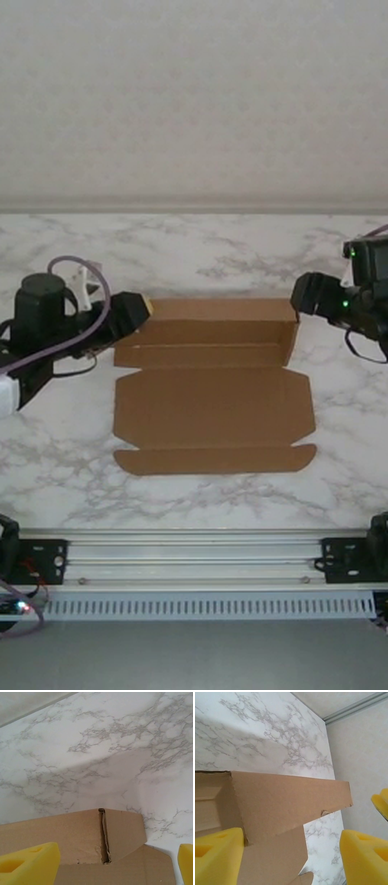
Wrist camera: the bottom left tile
Which side would I find the slit near (103, 837) on relative to my fingers, left or right? Answer in JSON.
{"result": "left"}

After a 80 mm push forward along its pointing axis, is the end effector still shy of the slit near (103, 837)? Answer in JSON.
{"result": false}

